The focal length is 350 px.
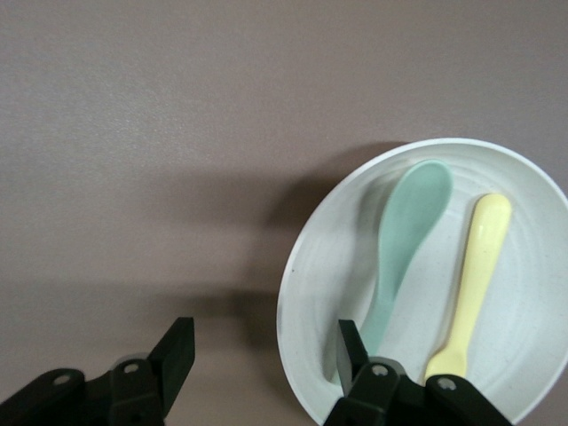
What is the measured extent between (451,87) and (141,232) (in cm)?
20.5

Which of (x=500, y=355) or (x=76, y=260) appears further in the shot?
(x=500, y=355)

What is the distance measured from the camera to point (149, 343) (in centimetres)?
20.0

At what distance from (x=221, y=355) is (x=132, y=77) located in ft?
0.544

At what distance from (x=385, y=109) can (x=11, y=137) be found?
0.670 ft

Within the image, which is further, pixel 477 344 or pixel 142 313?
pixel 477 344

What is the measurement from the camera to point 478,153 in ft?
0.664

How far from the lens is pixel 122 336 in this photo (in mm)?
197

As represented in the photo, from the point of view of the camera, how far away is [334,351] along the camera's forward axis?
0.735 ft

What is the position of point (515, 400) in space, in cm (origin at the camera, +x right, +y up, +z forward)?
(15.4, -12.4, 23.0)

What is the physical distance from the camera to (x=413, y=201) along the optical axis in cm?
19.9

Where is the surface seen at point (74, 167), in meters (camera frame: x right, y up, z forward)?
(-0.112, 0.026, 0.180)

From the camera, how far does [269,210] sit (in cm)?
20.3

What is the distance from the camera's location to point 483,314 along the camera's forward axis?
0.774 ft

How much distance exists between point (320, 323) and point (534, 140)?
7.43 inches

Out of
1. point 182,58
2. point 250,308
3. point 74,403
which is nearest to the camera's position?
point 74,403

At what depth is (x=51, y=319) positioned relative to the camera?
18.8 cm

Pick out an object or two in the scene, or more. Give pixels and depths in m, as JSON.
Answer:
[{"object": "spoon", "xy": [404, 231], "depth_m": 0.203}, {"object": "plate", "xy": [328, 275], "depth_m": 0.214}, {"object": "fork", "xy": [475, 275], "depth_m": 0.221}]
